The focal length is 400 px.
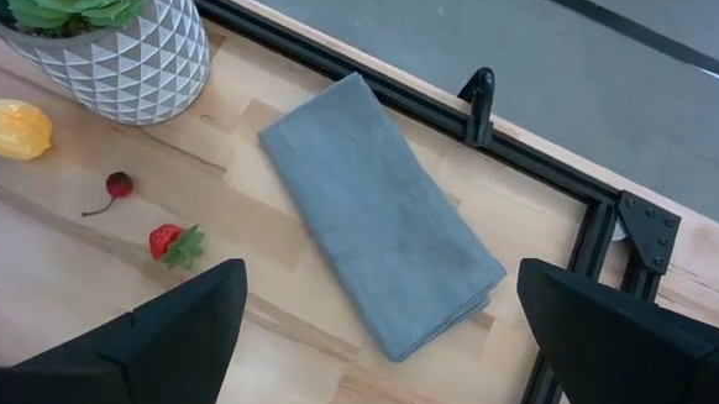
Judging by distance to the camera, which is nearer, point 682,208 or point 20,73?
point 20,73

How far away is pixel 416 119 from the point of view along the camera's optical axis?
15.70 inches

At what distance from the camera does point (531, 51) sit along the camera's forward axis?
1439 millimetres

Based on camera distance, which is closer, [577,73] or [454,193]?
[454,193]

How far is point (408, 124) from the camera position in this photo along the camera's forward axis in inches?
15.67

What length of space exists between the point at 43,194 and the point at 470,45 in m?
1.360

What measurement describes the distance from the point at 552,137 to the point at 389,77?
115.1 cm

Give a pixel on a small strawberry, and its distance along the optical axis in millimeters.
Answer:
(166,244), 324 millimeters

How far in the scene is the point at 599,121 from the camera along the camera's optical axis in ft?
4.601

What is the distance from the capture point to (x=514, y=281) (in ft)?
1.224

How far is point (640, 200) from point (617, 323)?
37.6 centimetres

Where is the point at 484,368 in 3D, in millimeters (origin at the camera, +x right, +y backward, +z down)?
(111, -353, 147)

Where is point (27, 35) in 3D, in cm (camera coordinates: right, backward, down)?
(-20.8, -25.0, -10.5)

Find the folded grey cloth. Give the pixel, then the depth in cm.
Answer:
(376, 240), 36.2 cm

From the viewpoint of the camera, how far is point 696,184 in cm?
138.4

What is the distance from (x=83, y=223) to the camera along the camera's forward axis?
348mm

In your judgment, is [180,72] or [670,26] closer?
[180,72]

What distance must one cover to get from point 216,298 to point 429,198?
30.3 centimetres

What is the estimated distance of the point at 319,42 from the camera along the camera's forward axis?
39.9 cm

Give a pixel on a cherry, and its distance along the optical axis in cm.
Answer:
(116,184), 34.4 cm
